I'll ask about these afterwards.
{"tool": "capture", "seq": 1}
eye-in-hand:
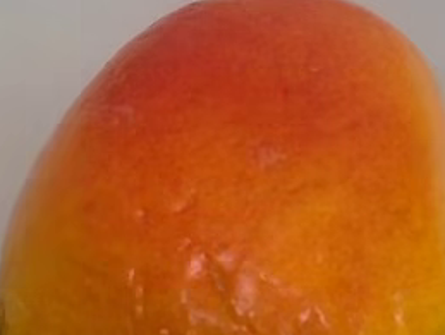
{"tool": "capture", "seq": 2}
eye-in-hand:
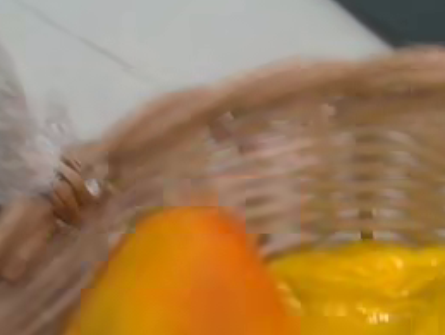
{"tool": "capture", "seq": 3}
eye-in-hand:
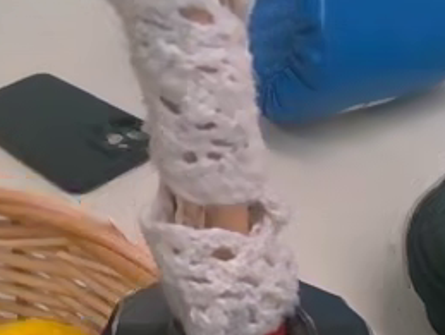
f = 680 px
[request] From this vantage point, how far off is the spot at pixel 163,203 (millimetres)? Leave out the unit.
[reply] 75
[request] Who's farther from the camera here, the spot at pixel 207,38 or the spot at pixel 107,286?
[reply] spot at pixel 107,286
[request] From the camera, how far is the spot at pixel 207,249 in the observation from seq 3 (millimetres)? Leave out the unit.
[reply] 71
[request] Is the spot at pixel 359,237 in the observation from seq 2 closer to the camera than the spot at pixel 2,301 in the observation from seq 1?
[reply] No.
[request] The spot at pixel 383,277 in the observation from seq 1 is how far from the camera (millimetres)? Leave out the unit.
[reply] 65
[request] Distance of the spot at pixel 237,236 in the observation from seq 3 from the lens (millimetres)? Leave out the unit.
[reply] 72
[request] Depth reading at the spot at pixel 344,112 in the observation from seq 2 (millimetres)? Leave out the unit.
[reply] 191
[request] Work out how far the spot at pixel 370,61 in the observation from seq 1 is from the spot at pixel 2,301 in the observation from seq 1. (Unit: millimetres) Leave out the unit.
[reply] 48
